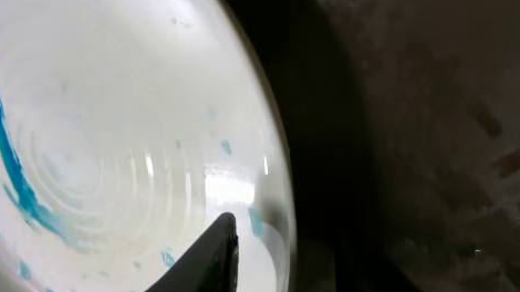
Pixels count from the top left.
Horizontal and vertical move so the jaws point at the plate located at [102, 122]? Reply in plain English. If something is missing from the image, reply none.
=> 60 millimetres to the left and 16 millimetres up to line up with the plate located at [102, 122].
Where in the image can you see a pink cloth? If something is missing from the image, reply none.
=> none
